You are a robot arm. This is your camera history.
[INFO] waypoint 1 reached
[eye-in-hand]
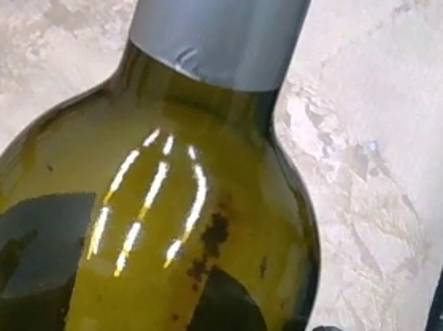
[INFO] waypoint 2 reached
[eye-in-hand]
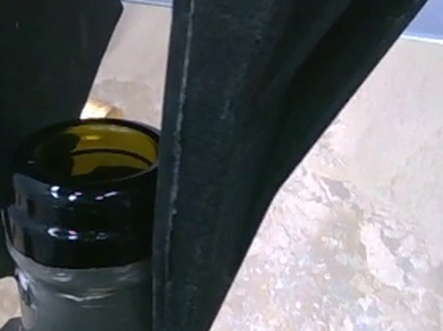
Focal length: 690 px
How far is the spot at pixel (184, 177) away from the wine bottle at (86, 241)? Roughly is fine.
2cm
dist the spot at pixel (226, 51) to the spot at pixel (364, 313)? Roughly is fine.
35cm
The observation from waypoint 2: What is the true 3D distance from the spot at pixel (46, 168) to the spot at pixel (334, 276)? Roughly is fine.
34cm
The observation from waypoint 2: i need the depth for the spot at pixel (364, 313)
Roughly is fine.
40cm
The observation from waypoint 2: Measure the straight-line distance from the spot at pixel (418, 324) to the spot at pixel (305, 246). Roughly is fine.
8cm
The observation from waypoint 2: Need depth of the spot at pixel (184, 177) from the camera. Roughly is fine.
9cm
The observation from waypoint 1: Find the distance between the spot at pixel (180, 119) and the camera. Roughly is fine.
12cm
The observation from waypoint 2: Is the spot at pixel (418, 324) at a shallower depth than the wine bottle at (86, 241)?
No
